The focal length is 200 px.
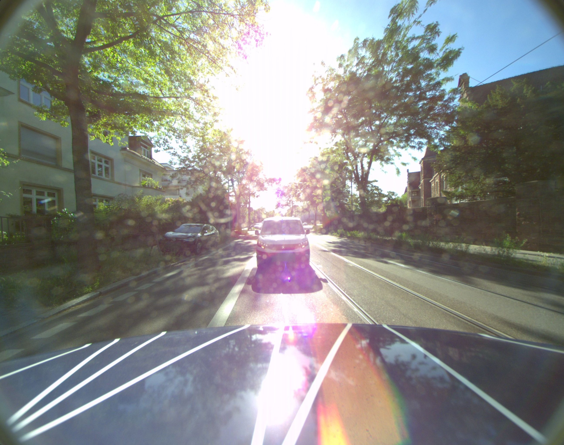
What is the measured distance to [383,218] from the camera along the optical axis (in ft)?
61.4

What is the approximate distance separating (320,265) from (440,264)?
462 centimetres

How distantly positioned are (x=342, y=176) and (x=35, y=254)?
39.6m

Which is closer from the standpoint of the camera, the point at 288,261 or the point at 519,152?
the point at 288,261

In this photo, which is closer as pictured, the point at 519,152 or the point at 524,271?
the point at 524,271

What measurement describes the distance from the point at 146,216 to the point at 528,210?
20.5m

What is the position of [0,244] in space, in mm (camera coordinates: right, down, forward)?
(-8956, 626, 6275)

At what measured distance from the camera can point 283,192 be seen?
73067 mm

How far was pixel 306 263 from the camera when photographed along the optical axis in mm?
6304

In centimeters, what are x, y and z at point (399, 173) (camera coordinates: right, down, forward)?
(1017, -445, 1733)

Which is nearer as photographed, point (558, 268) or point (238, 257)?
point (558, 268)

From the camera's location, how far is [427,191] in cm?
5511

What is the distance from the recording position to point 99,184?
15061mm

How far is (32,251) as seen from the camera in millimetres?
6765

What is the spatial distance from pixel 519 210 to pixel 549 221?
39.1 inches

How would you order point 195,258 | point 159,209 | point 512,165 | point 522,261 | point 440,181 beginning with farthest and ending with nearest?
1. point 440,181
2. point 159,209
3. point 512,165
4. point 195,258
5. point 522,261

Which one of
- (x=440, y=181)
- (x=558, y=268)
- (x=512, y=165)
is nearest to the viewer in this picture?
(x=558, y=268)

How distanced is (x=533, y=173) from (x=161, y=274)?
22.5 m

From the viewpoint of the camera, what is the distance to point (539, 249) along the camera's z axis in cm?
769

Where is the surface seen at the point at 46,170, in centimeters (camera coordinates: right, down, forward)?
(-1389, -319, 1162)

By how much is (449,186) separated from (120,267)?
2338cm

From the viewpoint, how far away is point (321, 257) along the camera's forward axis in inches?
360

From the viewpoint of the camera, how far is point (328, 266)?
24.5 ft
